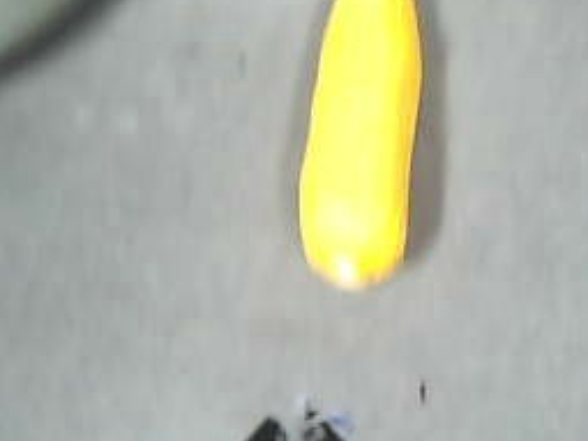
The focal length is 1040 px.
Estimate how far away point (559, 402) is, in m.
0.359
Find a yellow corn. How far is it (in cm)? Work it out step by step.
Position in the image: (365, 100)
Edges: (313, 118), (414, 128)
Size in pixels = √((414 - 313)² + (128 - 118)²) = 101 px
True size ≈ 3.8 cm
Depth = focal length · true size / size in pixels = 1040 · 3.8 / 101 = 39.1 cm
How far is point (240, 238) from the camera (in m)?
0.414
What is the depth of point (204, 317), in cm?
40.6
